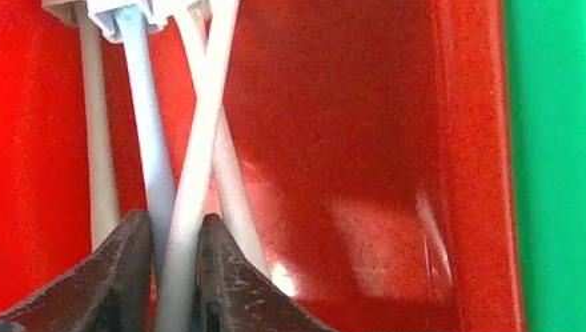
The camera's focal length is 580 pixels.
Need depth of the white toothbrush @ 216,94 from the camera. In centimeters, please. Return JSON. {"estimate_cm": 13.6}
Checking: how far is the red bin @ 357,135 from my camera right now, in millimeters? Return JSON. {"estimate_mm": 172}
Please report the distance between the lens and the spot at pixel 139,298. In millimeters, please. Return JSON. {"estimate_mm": 104}
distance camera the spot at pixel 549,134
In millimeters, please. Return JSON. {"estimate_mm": 93}
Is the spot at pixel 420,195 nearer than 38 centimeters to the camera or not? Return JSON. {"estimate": true}
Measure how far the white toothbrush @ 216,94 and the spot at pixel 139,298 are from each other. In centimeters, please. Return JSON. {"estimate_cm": 5.4}
